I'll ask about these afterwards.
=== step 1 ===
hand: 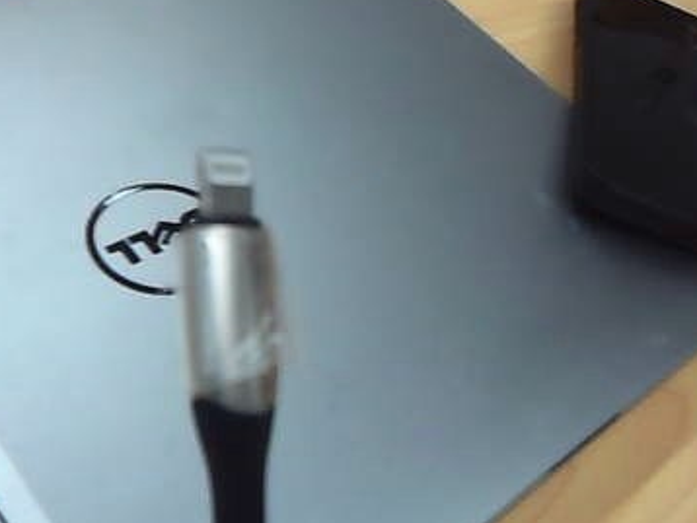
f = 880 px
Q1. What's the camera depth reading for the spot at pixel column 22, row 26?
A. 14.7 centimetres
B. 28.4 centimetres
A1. B

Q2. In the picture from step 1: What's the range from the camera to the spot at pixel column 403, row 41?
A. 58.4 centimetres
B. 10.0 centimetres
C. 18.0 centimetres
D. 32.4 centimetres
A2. D

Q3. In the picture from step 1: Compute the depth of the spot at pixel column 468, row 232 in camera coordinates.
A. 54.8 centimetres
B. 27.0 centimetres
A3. B

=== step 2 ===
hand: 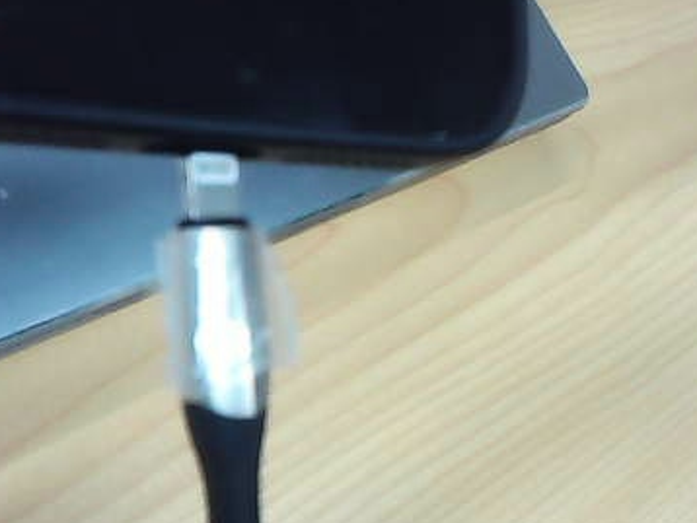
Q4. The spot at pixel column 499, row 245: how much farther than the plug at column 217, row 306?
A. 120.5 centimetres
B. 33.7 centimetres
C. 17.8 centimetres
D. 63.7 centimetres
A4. C

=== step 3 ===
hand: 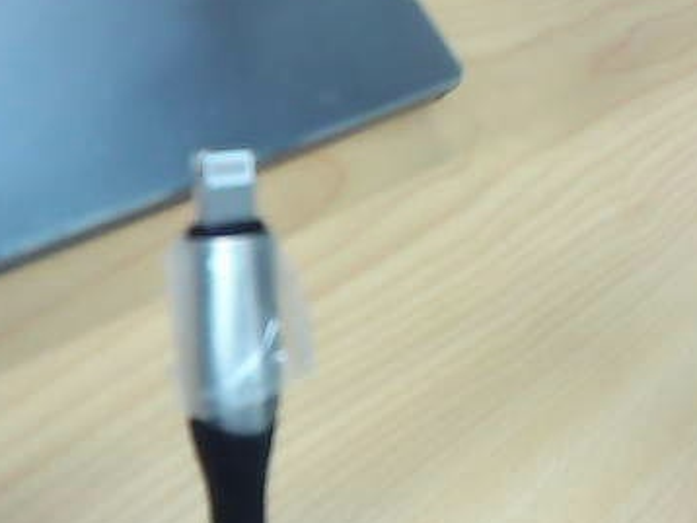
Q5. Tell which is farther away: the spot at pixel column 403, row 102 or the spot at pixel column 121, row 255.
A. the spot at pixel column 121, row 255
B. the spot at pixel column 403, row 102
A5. B

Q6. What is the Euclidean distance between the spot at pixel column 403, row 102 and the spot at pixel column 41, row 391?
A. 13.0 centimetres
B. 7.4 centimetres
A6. A

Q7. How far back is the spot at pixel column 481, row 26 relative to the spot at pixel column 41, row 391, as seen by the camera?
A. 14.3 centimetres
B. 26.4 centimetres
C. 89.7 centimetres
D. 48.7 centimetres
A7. A

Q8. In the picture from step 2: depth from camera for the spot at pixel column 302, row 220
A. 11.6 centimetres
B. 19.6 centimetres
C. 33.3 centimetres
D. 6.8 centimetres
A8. B

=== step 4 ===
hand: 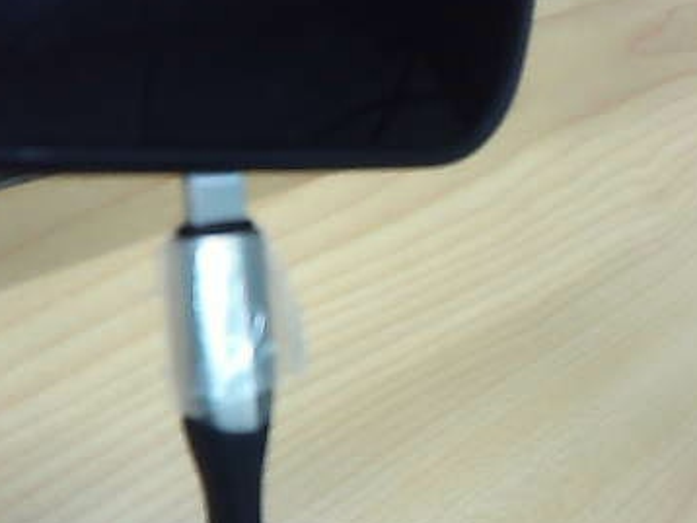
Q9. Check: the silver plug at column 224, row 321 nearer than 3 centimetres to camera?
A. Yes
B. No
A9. B

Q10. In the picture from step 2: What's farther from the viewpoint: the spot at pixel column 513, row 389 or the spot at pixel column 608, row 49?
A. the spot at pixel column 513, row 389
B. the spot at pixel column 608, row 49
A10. B

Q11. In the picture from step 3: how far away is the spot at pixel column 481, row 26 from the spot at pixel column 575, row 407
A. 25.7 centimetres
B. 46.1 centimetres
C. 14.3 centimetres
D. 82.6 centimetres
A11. C

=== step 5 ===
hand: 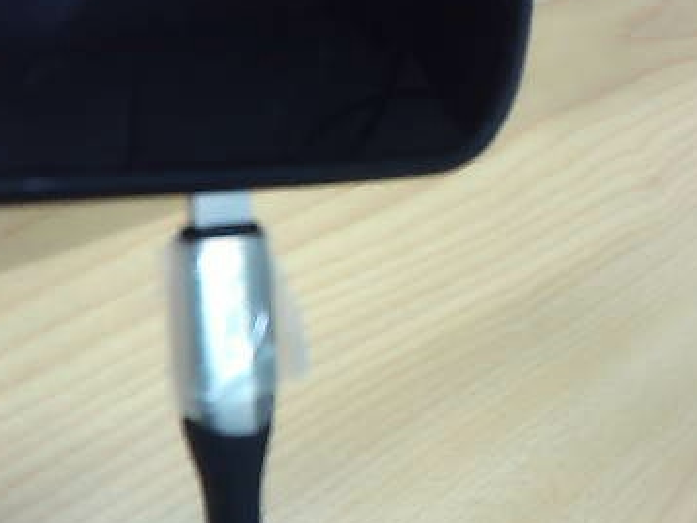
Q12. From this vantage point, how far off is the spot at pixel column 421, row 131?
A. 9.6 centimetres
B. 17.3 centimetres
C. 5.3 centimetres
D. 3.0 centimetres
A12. A

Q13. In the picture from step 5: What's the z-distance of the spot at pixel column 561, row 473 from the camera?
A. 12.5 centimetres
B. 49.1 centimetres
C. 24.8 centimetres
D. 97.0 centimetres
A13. C

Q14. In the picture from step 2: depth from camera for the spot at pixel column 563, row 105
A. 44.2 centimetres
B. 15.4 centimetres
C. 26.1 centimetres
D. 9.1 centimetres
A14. C

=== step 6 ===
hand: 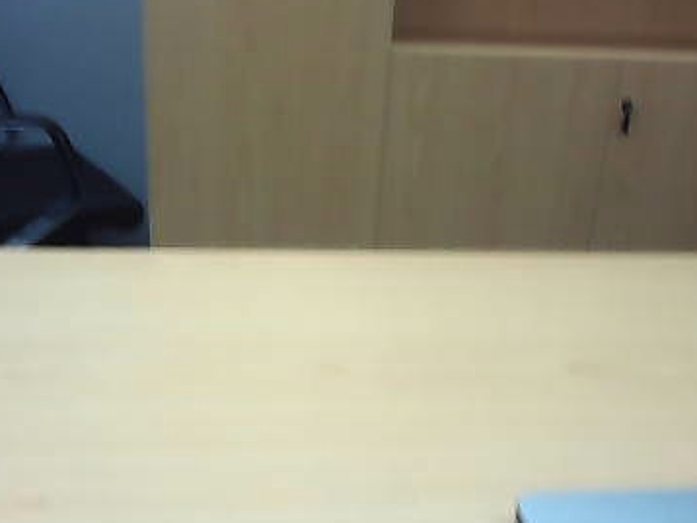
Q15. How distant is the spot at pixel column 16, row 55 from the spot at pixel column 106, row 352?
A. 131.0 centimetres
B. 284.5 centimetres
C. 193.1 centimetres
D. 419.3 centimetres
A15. C

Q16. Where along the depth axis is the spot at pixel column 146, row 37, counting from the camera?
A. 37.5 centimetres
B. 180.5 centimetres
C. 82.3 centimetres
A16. B

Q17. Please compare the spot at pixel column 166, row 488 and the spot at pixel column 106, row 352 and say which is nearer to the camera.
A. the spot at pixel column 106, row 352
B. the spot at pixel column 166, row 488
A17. B

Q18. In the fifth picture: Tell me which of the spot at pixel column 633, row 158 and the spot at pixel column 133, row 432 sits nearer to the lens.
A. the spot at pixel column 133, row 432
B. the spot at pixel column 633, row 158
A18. A

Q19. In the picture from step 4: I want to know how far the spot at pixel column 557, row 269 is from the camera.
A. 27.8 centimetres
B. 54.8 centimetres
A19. A

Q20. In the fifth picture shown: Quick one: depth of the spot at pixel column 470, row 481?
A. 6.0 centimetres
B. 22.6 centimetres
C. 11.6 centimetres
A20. B

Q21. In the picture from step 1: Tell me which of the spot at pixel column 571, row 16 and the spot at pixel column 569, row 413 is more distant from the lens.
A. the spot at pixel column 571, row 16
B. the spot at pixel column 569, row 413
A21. A

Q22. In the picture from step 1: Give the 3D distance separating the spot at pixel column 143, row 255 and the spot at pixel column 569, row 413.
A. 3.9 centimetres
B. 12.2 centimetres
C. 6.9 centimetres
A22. B

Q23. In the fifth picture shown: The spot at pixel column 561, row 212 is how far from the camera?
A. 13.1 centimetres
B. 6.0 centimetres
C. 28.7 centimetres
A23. C

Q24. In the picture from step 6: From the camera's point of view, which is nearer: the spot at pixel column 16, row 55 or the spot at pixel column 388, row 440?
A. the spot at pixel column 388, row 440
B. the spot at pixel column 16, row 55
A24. A

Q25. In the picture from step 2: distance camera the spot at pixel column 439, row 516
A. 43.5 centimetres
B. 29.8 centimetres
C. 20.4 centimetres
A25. C

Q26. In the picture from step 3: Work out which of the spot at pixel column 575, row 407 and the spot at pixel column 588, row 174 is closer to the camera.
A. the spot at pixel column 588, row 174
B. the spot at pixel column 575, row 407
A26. B

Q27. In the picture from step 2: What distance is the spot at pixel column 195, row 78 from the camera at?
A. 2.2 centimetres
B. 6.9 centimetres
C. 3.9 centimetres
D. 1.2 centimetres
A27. B

